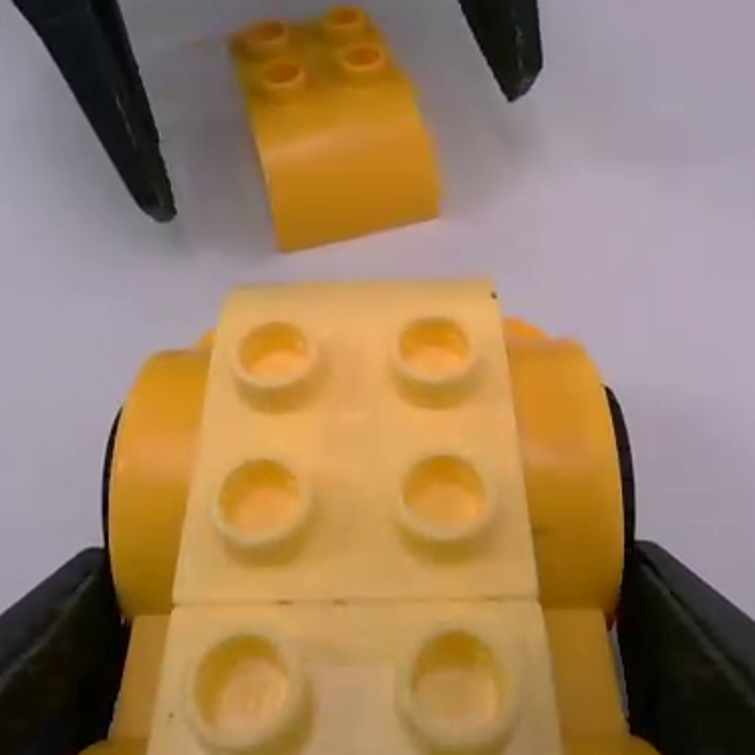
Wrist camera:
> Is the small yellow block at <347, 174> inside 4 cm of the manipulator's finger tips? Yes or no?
No.
